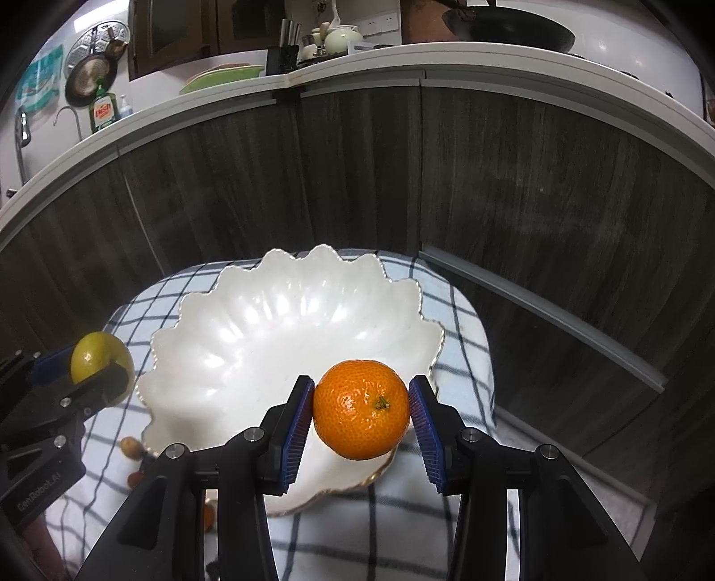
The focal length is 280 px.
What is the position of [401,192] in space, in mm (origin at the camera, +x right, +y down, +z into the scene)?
(77, -223, 497)

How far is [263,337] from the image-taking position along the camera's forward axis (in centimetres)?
30.5

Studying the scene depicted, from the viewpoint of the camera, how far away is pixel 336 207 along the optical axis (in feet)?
2.179

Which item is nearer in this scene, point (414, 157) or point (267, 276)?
point (267, 276)

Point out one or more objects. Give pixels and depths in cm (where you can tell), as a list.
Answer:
- orange mandarin [361, 409]: 9.9 cm
- green fruit [96, 355]

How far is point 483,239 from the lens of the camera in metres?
0.425

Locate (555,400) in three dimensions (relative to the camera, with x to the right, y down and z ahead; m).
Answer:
(0.414, 0.197, 0.456)

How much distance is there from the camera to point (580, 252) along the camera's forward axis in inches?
11.89

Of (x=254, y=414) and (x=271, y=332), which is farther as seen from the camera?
(x=271, y=332)

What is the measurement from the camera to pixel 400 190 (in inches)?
19.52

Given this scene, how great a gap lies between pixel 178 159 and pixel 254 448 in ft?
2.051

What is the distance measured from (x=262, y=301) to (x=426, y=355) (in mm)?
209

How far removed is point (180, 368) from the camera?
0.241 metres

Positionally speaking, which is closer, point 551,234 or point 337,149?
point 551,234

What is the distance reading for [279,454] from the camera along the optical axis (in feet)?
0.222

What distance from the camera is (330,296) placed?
0.317m

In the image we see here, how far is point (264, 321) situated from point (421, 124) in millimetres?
394

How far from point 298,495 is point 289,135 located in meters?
0.738
